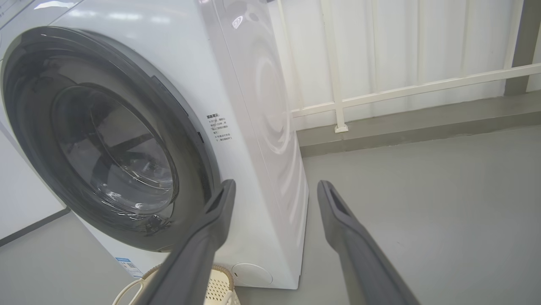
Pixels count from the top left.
How far off is the white railing @ (x=402, y=89) from whoever took this picture (m)?
Answer: Around 1.181 metres.
Does the camera see the door @ (x=38, y=127) from a shorter distance than the spot at (x=194, y=87)? True or false?
Answer: False.
Which is closer: the spot at (x=252, y=270), the spot at (x=457, y=103)?
Answer: The spot at (x=252, y=270).
What's the depth to the spot at (x=62, y=191) (m)?
Answer: Around 0.509 metres.
Find the distance between the spot at (x=227, y=79) and the camera. Measure in m.
Answer: Around 0.318 metres.
At what distance from the camera does the spot at (x=308, y=256) appear (m)?
Answer: Around 0.657 metres.
How far away does the spot at (x=341, y=51) sit from the point where this was shot (m)?
Answer: Around 1.193 metres.
